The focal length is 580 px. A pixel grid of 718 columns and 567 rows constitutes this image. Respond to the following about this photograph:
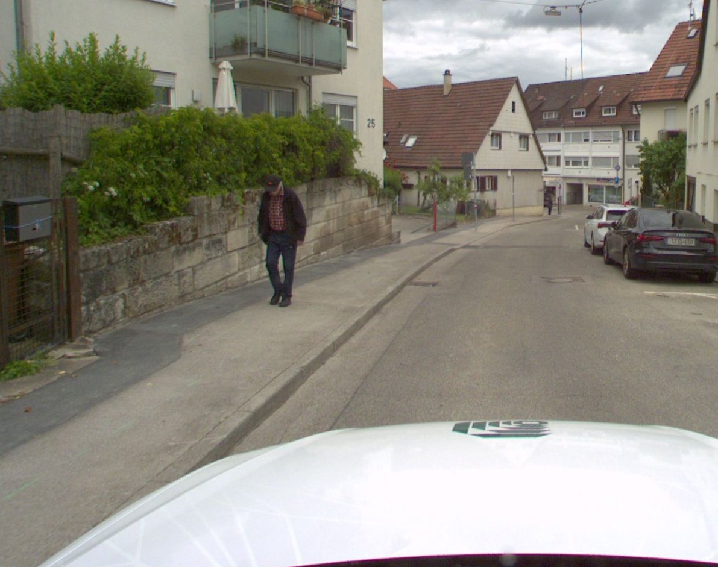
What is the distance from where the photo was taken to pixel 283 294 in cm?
824

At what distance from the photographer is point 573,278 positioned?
35.7ft

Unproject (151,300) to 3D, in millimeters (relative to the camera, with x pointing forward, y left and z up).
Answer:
(7380, 2225, -136)

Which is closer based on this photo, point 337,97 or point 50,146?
point 50,146

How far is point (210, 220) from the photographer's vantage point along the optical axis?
28.1ft

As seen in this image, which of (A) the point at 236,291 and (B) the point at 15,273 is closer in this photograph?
(B) the point at 15,273

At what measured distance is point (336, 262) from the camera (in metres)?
13.3

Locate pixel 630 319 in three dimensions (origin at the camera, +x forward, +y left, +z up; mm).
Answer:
(7076, -3482, -499)

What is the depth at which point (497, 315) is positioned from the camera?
25.3 feet

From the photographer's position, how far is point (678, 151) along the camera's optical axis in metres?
27.1

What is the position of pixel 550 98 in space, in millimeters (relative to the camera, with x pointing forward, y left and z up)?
(67387, -23657, 22472)

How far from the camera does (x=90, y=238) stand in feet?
21.6

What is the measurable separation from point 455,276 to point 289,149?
4043 millimetres

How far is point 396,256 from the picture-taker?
14645 mm

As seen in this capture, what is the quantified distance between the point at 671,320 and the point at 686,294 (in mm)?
2472

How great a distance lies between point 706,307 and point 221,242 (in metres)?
6.97

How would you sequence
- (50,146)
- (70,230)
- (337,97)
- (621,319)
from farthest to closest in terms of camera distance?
(337,97) > (621,319) > (50,146) > (70,230)

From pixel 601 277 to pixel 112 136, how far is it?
8434 millimetres

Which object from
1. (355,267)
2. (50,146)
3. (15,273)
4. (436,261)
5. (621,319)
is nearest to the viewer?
(15,273)

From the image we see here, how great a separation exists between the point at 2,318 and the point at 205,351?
1673 mm

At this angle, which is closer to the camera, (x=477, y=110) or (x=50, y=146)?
(x=50, y=146)

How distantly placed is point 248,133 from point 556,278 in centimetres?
626

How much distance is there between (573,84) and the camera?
65.8 m
